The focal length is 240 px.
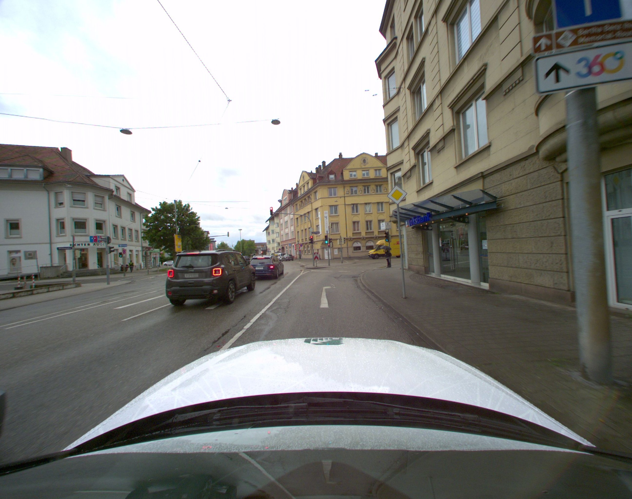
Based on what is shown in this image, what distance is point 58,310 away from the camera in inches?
308

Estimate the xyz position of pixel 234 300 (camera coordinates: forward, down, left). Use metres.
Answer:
(7.34, 1.62, 2.68)

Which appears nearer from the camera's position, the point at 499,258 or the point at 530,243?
the point at 530,243

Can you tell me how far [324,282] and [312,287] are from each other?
4.33 ft

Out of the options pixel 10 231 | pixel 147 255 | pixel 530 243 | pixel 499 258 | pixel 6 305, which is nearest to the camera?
pixel 530 243

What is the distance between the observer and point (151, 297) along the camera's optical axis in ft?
30.1

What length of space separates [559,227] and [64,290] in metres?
23.2

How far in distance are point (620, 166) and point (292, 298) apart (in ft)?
25.1

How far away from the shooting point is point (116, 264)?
35.2 metres

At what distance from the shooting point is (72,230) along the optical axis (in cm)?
2819

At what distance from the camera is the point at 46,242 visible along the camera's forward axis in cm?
2804

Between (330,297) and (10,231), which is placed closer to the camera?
(330,297)

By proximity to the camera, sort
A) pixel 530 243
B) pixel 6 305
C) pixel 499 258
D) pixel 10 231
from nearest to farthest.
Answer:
1. pixel 530 243
2. pixel 499 258
3. pixel 6 305
4. pixel 10 231

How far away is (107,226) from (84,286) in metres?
19.9

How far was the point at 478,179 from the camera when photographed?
24.6 ft

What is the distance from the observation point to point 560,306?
4.96 m

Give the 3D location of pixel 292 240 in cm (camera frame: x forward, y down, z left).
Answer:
(6106, -183, 727)

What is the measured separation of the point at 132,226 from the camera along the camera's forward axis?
4067 cm

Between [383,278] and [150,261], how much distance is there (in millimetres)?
58814

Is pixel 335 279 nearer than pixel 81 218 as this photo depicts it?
Yes

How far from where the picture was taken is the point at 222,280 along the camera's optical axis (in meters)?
6.85

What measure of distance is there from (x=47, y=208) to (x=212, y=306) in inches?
1455

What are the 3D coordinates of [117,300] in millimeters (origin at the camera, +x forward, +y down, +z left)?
(9072, 1992, 7780)
